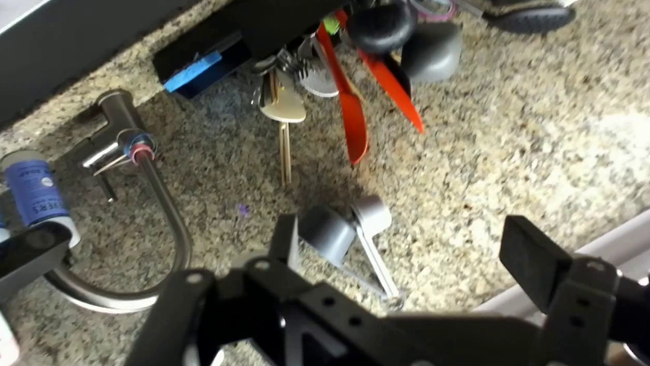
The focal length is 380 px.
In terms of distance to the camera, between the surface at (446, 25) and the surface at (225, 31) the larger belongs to the surface at (225, 31).
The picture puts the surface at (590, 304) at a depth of 3.6 inches.
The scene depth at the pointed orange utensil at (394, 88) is 18.2 inches.
